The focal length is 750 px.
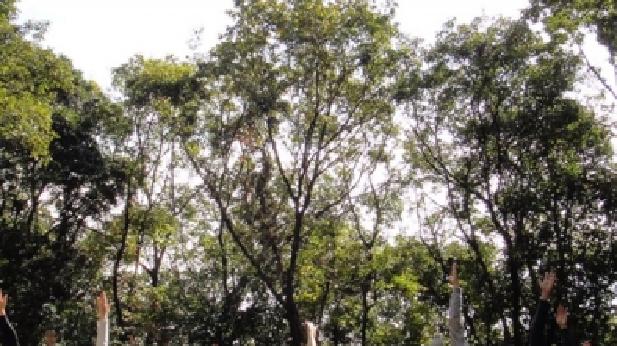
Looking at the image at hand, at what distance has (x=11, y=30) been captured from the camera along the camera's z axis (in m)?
16.0

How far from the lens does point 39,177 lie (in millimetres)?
20228

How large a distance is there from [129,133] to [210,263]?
20.1ft

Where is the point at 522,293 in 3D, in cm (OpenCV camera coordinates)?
(573, 326, 2025)

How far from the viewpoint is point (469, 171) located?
20102 mm

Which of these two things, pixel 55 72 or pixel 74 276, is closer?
pixel 55 72

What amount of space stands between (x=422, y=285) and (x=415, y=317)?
118 centimetres

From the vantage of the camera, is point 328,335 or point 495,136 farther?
point 328,335

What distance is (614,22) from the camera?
12.9 meters

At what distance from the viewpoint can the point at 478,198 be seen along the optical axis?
66.8ft

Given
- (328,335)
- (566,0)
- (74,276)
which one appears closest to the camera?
(566,0)

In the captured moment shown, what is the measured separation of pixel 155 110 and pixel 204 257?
7.25 m

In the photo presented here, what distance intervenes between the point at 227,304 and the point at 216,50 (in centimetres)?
820

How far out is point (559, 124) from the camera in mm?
18429

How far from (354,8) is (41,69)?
7.81 m

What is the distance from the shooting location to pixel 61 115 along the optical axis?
65.5 feet

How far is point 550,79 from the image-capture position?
18456 mm

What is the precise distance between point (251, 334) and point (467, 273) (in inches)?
270

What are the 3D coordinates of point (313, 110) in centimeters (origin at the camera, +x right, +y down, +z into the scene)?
(13, -165, 2016)

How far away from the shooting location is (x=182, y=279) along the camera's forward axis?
83.7 ft

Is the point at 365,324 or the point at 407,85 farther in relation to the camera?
the point at 365,324

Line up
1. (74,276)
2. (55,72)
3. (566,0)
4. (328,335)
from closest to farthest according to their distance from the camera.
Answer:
(566,0) → (55,72) → (74,276) → (328,335)

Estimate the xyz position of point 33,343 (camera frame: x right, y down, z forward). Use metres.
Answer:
(-7.24, 4.49, 19.11)
